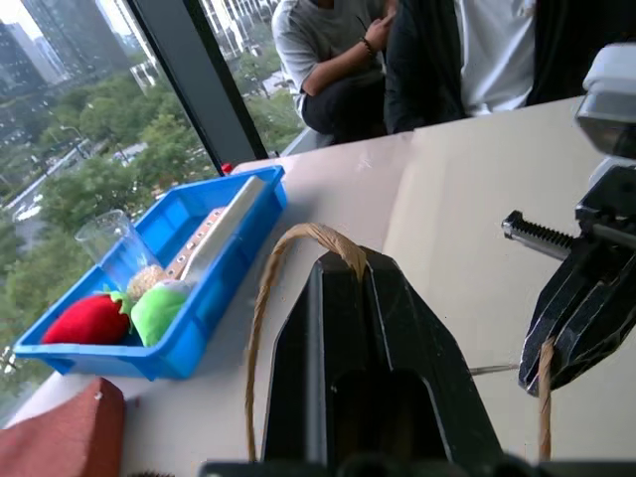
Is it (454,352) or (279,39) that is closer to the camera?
(454,352)

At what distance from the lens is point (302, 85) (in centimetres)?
111.8

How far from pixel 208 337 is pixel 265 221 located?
18.8 centimetres

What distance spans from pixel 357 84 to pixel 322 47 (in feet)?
0.657

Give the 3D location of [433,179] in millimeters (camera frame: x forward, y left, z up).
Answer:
(530, -158, 86)

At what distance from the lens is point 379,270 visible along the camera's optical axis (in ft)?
0.259

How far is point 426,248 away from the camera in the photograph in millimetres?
422

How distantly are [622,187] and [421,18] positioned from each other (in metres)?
0.817

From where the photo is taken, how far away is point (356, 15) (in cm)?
117.0

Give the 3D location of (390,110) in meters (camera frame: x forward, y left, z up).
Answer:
(0.923, -0.173, 0.311)

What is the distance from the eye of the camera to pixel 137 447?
0.349 metres

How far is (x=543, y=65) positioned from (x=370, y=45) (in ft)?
1.509

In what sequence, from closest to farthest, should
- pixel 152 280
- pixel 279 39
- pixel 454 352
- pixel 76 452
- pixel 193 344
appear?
pixel 454 352 < pixel 76 452 < pixel 193 344 < pixel 152 280 < pixel 279 39

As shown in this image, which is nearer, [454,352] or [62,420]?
[454,352]

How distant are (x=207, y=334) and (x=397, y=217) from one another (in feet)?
0.856

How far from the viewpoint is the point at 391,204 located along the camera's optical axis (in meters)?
0.516

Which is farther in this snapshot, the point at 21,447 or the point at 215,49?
the point at 215,49

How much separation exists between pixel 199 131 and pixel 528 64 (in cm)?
101.1

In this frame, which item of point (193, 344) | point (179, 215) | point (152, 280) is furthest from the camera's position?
point (179, 215)

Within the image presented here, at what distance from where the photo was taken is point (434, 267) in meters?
0.395

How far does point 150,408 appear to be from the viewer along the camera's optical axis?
1.242ft

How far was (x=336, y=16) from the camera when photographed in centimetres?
115.0

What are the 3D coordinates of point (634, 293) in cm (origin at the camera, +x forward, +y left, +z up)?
(13.8, -11.3, -1.8)
